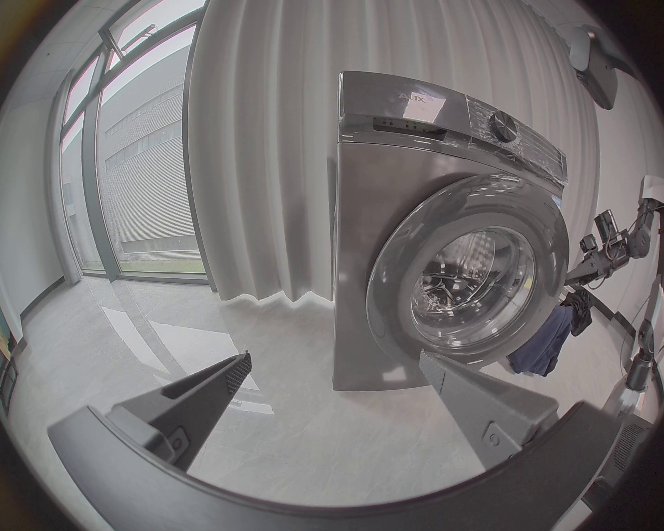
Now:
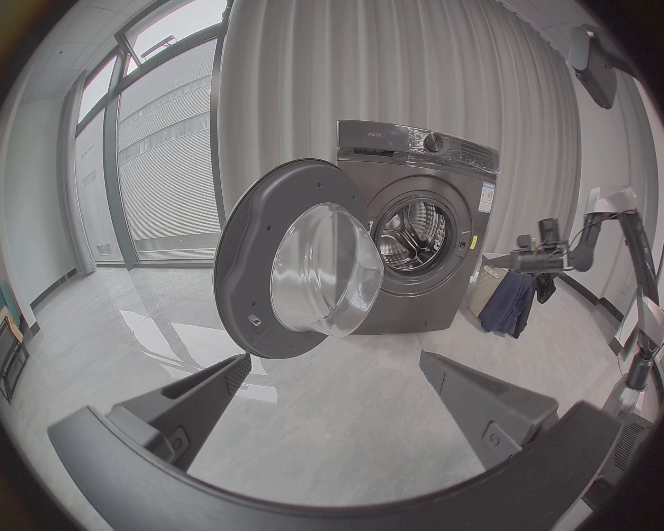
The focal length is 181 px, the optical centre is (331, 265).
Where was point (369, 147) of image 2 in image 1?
[403, 119]
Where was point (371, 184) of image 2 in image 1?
[404, 190]
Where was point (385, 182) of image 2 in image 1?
[427, 186]
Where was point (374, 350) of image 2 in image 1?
[385, 411]
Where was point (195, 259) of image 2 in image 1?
[176, 272]
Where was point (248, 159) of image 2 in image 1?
[223, 153]
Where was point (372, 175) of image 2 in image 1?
[407, 172]
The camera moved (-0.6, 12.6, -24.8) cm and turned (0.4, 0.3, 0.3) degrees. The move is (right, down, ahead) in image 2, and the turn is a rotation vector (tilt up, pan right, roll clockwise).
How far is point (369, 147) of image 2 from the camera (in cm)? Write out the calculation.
Same point in image 1: (403, 119)
Lens distortion: too large to triangulate
Depth ~ 45.9 cm
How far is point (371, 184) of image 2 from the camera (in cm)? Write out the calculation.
Same point in image 1: (404, 190)
Lens distortion: too large to triangulate
Depth ~ 51.9 cm
